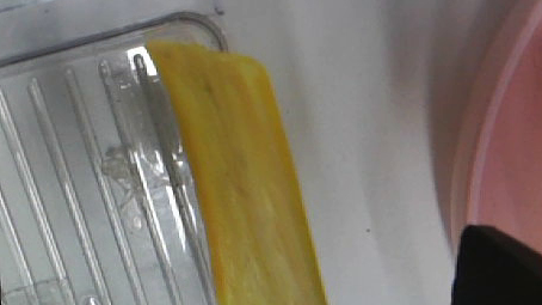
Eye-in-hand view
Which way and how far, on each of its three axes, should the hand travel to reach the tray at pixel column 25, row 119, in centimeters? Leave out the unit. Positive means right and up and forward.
[-6.0, 0.7, 6.8]
